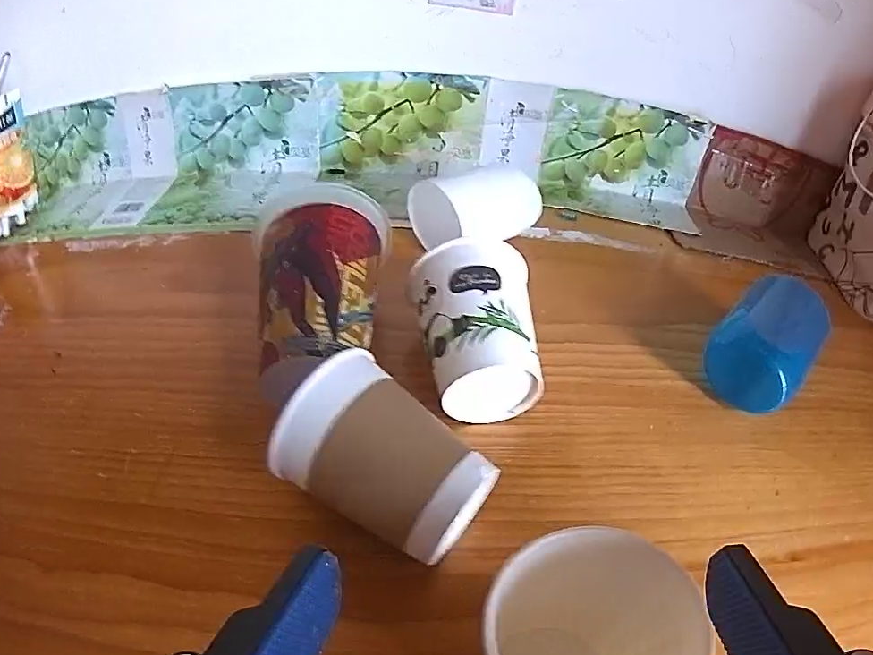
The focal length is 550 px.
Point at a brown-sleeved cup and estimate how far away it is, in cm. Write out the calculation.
Position in the image: (382, 458)
Opposite edges: (344, 515), (417, 401)
Size in the image = √((417 − 344)² + (515 − 401)²) = 135 px
Physical size ≈ 5.7 cm
Depth = focal length × physical size ÷ size in the image = 550 × 5.7 ÷ 135 = 23.2 cm
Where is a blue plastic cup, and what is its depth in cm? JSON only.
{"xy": [765, 345], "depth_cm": 31.0}
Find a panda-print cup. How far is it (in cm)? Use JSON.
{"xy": [481, 336], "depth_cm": 26.9}
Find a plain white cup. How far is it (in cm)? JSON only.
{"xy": [475, 208], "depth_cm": 36.5}
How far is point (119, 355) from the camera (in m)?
0.290
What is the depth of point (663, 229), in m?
0.488
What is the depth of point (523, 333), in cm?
28.2
